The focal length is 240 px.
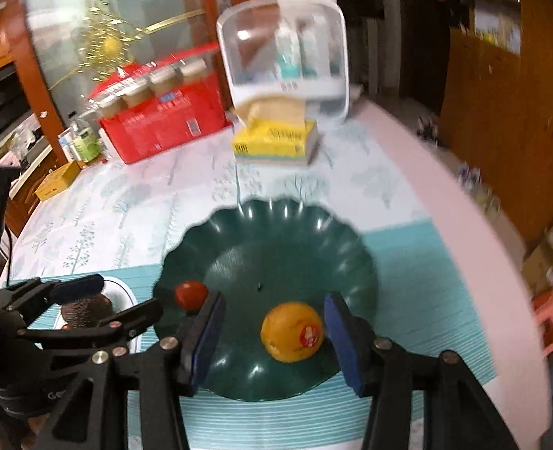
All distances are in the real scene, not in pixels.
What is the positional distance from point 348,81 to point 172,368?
1.737 ft

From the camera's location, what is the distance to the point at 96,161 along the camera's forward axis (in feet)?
1.949

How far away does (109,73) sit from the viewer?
0.498 meters

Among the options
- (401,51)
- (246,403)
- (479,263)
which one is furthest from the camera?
(401,51)

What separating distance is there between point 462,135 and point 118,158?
2.135 meters

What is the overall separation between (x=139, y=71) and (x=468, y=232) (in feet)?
2.208

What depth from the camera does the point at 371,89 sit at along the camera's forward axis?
8.746 ft

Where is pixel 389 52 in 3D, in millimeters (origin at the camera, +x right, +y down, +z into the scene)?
(1418, -2194, 2232)

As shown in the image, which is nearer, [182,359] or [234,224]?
[182,359]

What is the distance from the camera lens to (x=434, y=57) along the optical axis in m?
1.559

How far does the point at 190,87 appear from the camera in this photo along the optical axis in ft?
1.418

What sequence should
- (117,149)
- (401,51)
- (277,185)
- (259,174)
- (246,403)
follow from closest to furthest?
(246,403) < (277,185) < (259,174) < (117,149) < (401,51)

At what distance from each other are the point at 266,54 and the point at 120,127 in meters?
0.365

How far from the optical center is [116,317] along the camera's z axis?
11.2 centimetres

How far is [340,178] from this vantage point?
0.371 m

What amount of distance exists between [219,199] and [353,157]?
24.2cm

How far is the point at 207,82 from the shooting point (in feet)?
1.468

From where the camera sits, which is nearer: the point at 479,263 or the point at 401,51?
the point at 479,263

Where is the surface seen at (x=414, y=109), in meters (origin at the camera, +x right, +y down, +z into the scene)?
(1.573, -1.326, 2.215)

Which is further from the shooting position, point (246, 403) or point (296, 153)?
point (296, 153)

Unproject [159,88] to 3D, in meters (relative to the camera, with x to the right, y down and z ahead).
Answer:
(-0.249, -0.293, 0.415)

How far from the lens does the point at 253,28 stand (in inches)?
15.20

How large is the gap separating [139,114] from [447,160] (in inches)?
78.60
